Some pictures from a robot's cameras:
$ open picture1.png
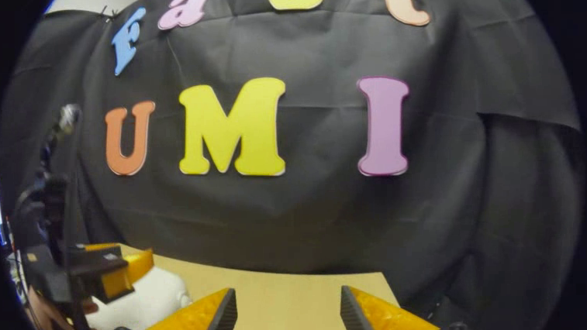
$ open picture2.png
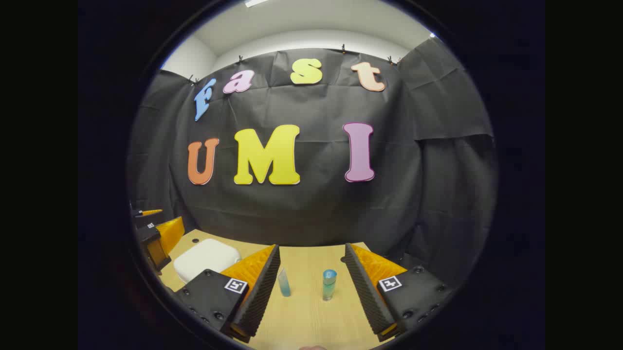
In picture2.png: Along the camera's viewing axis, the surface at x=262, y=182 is 742 millimeters out.
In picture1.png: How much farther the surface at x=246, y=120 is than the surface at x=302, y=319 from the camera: 212 millimeters.
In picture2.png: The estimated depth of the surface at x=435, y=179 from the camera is 724 millimeters.
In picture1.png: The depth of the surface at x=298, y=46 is 718 millimeters.
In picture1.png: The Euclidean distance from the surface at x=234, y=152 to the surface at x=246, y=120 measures 117 millimeters.
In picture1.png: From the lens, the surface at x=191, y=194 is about 765 millimeters away.
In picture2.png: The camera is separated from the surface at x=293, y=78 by 750 millimeters.
